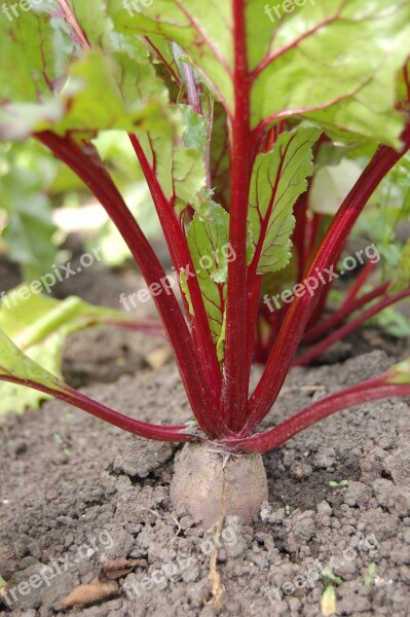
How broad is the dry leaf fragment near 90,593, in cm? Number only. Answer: 1.2
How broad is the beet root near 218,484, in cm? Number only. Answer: 6.1
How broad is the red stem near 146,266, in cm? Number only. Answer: 1.3
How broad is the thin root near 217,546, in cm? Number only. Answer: 0.3
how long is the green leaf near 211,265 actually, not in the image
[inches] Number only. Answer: 3.8
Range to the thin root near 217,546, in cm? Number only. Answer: 62.1
